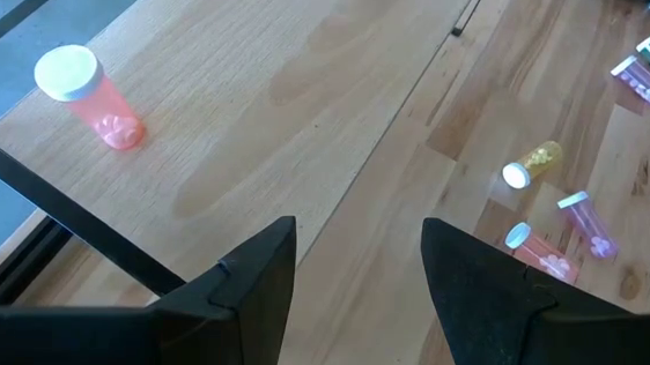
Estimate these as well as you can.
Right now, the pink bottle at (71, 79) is 0.148 m from the gripper tips.
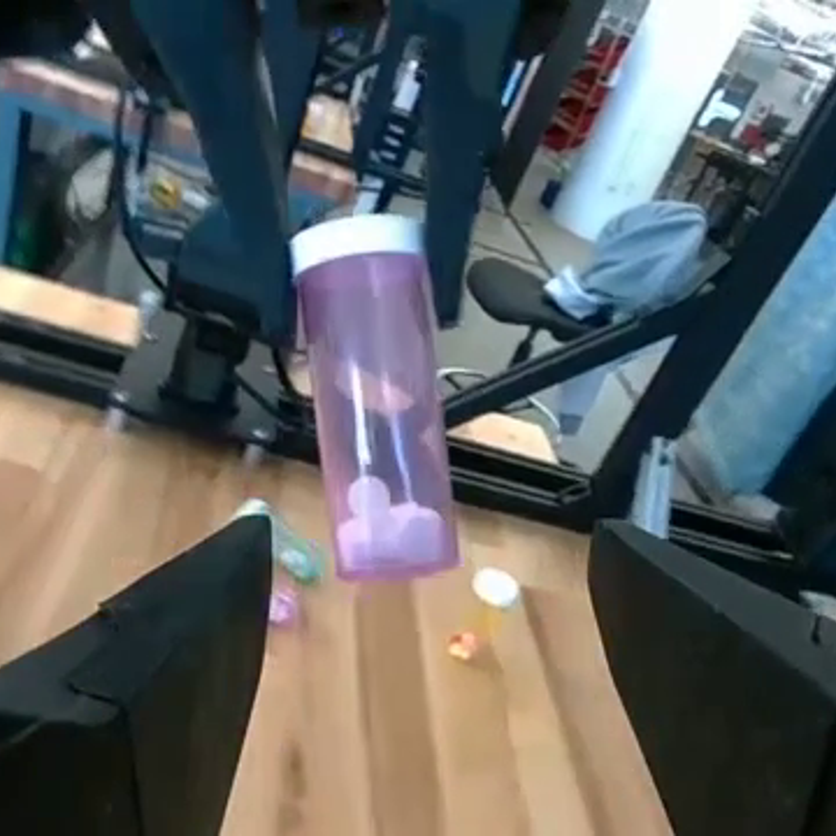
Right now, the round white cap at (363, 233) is 0.065 m from the gripper tips.
